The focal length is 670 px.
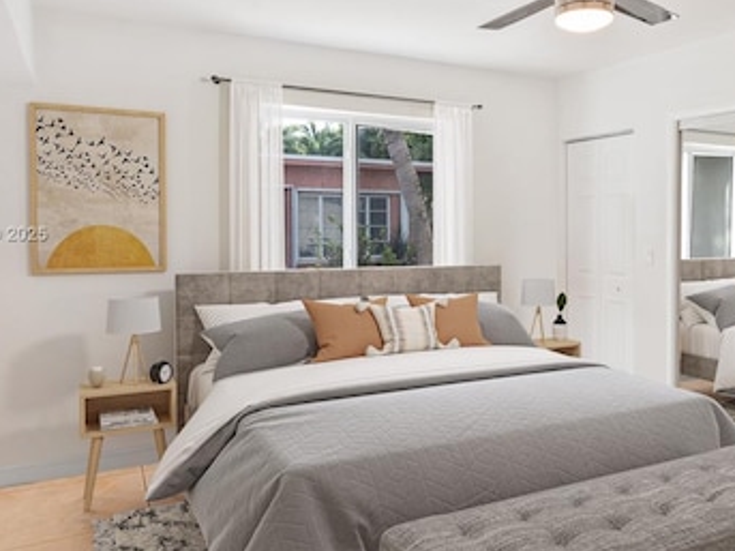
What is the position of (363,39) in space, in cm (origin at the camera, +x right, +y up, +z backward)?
(-1, 147, -415)

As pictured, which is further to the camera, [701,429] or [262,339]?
[262,339]

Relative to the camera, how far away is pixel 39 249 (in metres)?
3.91

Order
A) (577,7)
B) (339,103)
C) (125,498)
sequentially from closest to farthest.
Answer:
(577,7), (125,498), (339,103)

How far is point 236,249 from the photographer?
419 cm

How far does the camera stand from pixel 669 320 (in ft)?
14.0

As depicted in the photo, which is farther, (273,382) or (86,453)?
(86,453)

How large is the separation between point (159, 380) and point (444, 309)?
158cm

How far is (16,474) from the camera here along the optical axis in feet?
13.0

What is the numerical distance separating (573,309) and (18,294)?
371 centimetres

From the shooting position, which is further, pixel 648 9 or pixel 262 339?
pixel 262 339

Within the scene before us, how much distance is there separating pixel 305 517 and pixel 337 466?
182mm

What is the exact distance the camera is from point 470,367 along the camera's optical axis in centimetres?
321

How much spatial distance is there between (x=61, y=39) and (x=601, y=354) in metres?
4.06

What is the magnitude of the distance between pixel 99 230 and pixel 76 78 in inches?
33.4

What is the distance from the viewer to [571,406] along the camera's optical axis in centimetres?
264

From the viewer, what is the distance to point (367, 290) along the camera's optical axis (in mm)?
4440

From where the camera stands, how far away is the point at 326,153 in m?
4.55

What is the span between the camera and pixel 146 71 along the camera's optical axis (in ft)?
13.3

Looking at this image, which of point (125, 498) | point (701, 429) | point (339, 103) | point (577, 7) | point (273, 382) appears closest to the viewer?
point (577, 7)

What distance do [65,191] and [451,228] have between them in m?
2.38

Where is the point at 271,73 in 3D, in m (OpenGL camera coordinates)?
(-0.59, 1.28, -4.32)

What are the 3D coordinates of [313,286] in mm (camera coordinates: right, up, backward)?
(-313, -59, -4319)
